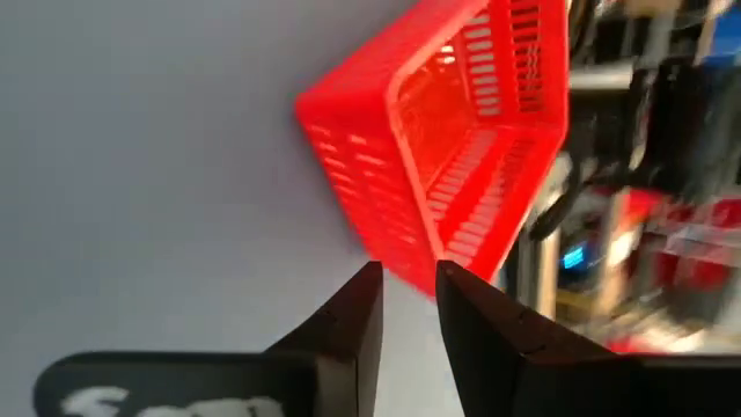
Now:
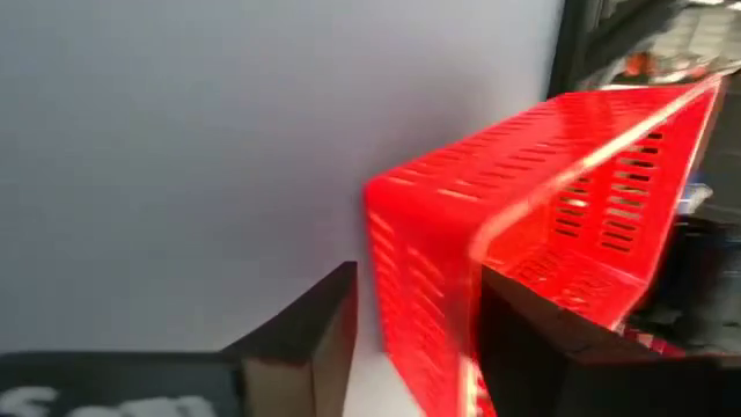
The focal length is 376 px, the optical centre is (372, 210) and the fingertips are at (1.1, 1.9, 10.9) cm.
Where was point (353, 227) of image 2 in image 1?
[295, 146]
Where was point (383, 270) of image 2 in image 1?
[335, 173]
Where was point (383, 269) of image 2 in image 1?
[335, 172]
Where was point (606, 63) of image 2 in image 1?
out of view
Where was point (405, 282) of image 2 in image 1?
[356, 171]
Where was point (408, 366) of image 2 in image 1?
[386, 251]
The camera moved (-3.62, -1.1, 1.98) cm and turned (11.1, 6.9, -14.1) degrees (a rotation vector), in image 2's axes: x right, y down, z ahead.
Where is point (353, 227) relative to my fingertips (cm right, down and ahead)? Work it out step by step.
Same point in image 1: (295, 146)
Lens distortion: small
With the camera's turn undone = (295, 146) rotated by (-11.1, -6.9, 14.1) degrees = (258, 195)
Parallax in x = 258 - 353 = -95 px
Pixels from centre = 258 - 372 = -114 px
Depth = (focal length × move right - pixels from centre × move ahead) / parallax = (376 × (-3.62) - (-114) × 1.98) / (-95) = (-1361.12 - (-225.72)) / (-95) = -1135.4 / (-95) = 12.0 cm
Right of the camera = (x - centre x) × depth / focal length = (353 - 372) × 12.0 / 376 = -0.6 cm
Down from the camera = (y - centre y) × depth / focal length = (227 - 210) × 12.0 / 376 = 0.5 cm
Offset = (right, down, depth) - fingertips = (-0.6, 0.5, 12.0) - (1.1, 1.9, 10.9) = (-1.7, -1.4, 1.1) cm
Between the fingers? maybe
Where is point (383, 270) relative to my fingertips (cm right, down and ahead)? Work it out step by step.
Same point in image 1: (335, 173)
Lens distortion: small
With the camera's turn undone = (335, 173) rotated by (-11.1, -6.9, 14.1) degrees = (290, 232)
Parallax in x = 290 - 383 = -93 px
Pixels from centre = 290 - 372 = -82 px
Depth = (focal length × move right - pixels from centre × move ahead) / parallax = (376 × (-3.62) - (-82) × 1.98) / (-93) = (-1361.12 - (-162.36)) / (-93) = -1198.76 / (-93) = 12.9 cm
Right of the camera = (x - centre x) × depth / focal length = (383 - 372) × 12.9 / 376 = 0.4 cm
Down from the camera = (y - centre y) × depth / focal length = (270 - 210) × 12.9 / 376 = 2.1 cm
Offset = (right, down, depth) - fingertips = (0.4, 2.1, 12.9) - (1.1, 1.9, 10.9) = (-0.7, 0.2, 2.0) cm
Between the fingers? no
